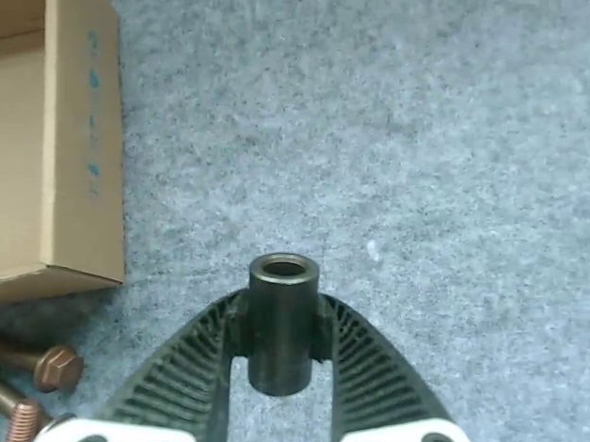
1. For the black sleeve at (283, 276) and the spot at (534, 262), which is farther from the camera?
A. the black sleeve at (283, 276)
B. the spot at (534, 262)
B. the spot at (534, 262)
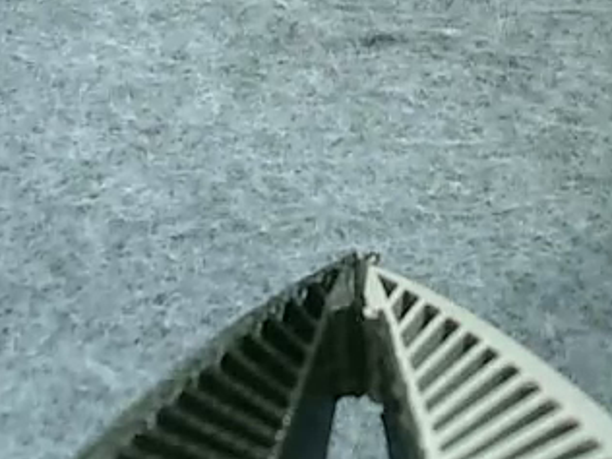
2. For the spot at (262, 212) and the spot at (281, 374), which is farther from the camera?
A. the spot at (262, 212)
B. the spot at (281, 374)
A. the spot at (262, 212)
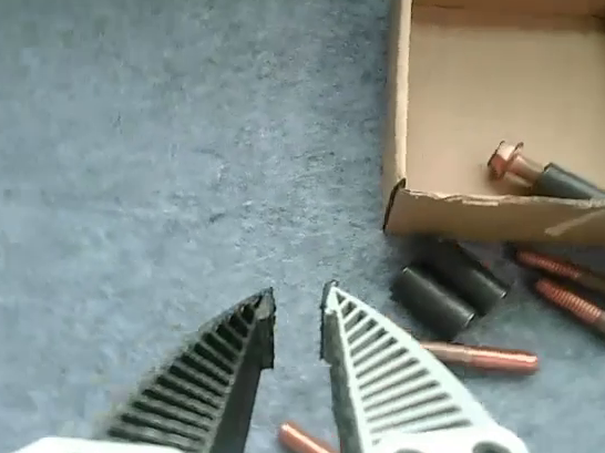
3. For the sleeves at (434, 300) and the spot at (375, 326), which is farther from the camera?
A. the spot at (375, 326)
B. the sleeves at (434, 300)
B. the sleeves at (434, 300)
